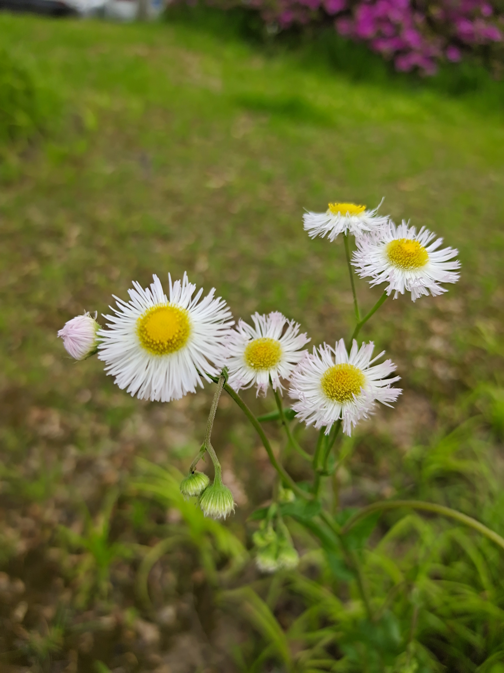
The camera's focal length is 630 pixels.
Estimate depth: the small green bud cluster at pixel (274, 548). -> About 13.6 cm.
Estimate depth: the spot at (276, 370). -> About 11.4 cm.
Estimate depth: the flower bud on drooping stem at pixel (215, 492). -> About 10.3 cm.
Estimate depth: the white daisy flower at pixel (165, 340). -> About 10.3 cm.
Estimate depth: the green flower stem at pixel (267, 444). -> About 10.8 cm.
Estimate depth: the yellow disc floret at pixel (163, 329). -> About 10.3 cm.
